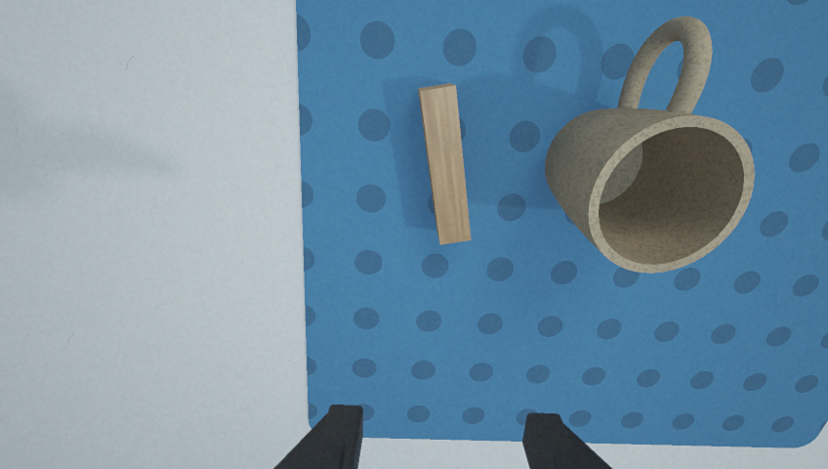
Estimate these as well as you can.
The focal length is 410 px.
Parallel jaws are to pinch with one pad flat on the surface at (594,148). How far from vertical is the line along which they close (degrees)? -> 88
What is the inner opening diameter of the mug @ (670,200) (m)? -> 0.064
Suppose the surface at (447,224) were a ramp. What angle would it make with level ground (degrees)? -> 0
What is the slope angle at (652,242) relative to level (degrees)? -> 88
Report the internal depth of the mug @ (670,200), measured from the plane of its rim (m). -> 0.071
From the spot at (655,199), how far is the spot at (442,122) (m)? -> 0.130
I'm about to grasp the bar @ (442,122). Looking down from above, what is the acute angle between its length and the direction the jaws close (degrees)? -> 79
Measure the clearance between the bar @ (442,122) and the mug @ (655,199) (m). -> 0.049
